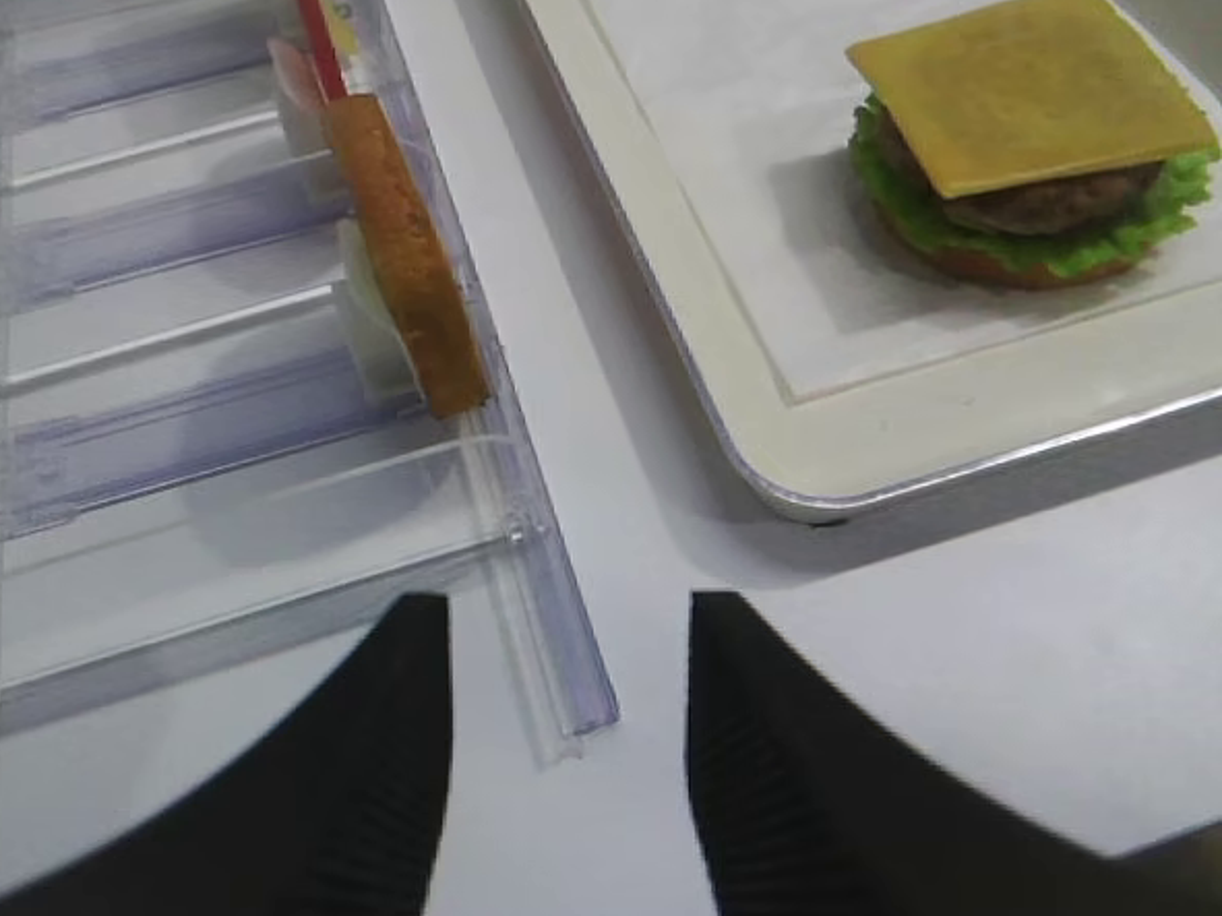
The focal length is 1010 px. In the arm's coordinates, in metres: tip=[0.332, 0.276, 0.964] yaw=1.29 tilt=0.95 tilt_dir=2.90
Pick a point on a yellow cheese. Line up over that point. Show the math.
Yellow cheese: pixel (1026, 89)
Where the gripper would land: (598, 890)
Gap right in the image ≈ 0.146 m
Gap up in the image ≈ 0.229 m
Image right, in the arm's axes = (cos(yaw), sin(yaw)) = (cos(1.29), sin(1.29)) = (0.277, 0.961)
Image up, in the arm's axes = (-sin(yaw), cos(yaw)) = (-0.961, 0.277)
Move = gap right × image right + gap up × image up = 0.146 × (0.277, 0.961) + 0.229 × (-0.961, 0.277) = (-0.180, 0.204) m
New position = tip + move = (0.332, 0.276) + (-0.180, 0.204) = (0.152, 0.480) m
Length of the move = √((-0.180)² + 0.204²) = 0.272 m
Lined up before moving (within 0.02 m)? 0.272 ≥ 0.02, so no
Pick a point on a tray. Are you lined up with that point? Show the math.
Tray: pixel (838, 451)
Where the gripper would land: (598, 890)
Gap right in the image ≈ 0.079 m
Gap up in the image ≈ 0.125 m
Image right, in the arm's axes = (cos(yaw), sin(yaw)) = (cos(1.29), sin(1.29)) = (0.277, 0.961)
Image up, in the arm's axes = (-sin(yaw), cos(yaw)) = (-0.961, 0.277)
Move = gap right × image right + gap up × image up = 0.079 × (0.277, 0.961) + 0.125 × (-0.961, 0.277) = (-0.098, 0.111) m
New position = tip + move = (0.332, 0.276) + (-0.098, 0.111) = (0.234, 0.387) m
Length of the move = √((-0.098)² + 0.111²) = 0.148 m
Lined up (within 0.02 m)? 0.148 ≥ 0.02, so no
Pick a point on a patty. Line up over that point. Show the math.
Patty: pixel (1053, 207)
Where the gripper would land: (598, 890)
Gap right in the image ≈ 0.147 m
Gap up in the image ≈ 0.187 m
Image right, in the arm's axes = (cos(yaw), sin(yaw)) = (cos(1.29), sin(1.29)) = (0.277, 0.961)
Image up, in the arm's axes = (-sin(yaw), cos(yaw)) = (-0.961, 0.277)
Move = gap right × image right + gap up × image up = 0.147 × (0.277, 0.961) + 0.187 × (-0.961, 0.277) = (-0.139, 0.193) m
New position = tip + move = (0.332, 0.276) + (-0.139, 0.193) = (0.193, 0.469) m
Length of the move = √((-0.139)² + 0.193²) = 0.238 m
Lined up before moving (within 0.02 m)? 0.238 ≥ 0.02, so no
